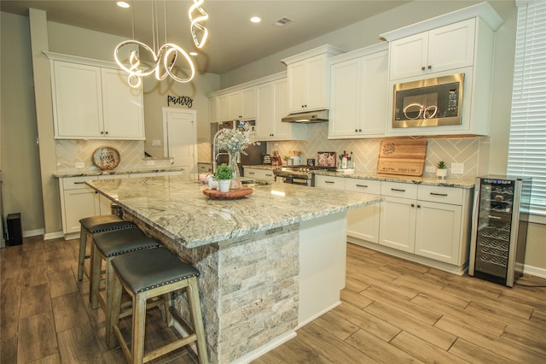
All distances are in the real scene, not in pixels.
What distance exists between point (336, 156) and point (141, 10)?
3.33m

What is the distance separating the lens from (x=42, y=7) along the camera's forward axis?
3844mm

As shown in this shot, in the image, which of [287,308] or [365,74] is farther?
[365,74]

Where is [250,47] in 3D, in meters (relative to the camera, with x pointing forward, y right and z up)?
(5.19, -0.40, 2.36)

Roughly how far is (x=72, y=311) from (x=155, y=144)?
4.14m

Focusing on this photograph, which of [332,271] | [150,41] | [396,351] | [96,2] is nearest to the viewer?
[396,351]

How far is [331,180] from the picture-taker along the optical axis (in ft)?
13.2

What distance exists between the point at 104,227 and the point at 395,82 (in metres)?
3.32

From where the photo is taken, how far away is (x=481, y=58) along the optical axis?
2.86 metres

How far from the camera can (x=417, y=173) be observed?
3564mm

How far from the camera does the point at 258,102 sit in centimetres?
553

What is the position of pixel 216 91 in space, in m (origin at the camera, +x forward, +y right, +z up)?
(6.90, -1.32, 2.12)

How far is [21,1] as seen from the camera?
12.1ft

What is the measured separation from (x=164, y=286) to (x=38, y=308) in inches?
66.5

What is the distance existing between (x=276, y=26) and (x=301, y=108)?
1.21 metres

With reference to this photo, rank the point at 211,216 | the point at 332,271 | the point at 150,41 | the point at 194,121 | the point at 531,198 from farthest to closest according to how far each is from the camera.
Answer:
the point at 194,121 → the point at 150,41 → the point at 531,198 → the point at 332,271 → the point at 211,216

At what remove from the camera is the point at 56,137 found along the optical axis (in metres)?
4.15

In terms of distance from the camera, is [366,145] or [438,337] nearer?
[438,337]

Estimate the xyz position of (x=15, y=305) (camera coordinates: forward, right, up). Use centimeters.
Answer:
(242, -211, -101)

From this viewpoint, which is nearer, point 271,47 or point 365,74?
point 365,74

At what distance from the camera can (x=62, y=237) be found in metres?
4.29

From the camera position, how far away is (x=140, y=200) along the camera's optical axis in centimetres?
210

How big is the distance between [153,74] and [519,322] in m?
6.39
